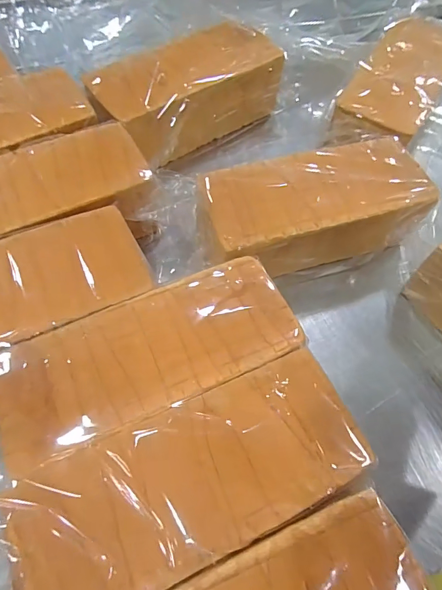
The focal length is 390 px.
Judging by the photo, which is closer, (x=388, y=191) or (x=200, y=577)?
(x=200, y=577)

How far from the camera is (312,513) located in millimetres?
371

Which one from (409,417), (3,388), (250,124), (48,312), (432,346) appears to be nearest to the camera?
(3,388)

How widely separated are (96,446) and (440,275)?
0.50 metres

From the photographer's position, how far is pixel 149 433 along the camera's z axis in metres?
0.39

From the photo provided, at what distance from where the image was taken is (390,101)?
68.1cm

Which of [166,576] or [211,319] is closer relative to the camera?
[166,576]

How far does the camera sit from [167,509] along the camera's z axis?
361 millimetres

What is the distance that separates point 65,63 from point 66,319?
0.62 metres

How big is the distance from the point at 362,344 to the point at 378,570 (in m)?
0.31

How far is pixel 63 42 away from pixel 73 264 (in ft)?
2.03

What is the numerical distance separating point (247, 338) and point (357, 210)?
0.25 meters

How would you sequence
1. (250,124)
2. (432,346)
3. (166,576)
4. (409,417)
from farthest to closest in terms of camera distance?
(250,124), (432,346), (409,417), (166,576)

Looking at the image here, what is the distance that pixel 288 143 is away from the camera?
2.611 ft

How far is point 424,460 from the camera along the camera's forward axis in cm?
52.4

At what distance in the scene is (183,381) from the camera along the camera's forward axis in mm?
426

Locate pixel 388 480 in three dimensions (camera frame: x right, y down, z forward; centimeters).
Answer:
(21.8, 24.1, 51.0)

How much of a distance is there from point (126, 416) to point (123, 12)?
84.2cm

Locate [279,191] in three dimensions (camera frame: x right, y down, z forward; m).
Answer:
(0.085, -0.150, 0.569)

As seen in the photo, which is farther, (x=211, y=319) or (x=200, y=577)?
(x=211, y=319)

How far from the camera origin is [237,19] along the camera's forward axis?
0.74 metres

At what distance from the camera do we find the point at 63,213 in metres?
0.51

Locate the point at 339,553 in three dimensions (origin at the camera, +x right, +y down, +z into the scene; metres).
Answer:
(0.108, 0.236, 0.357)
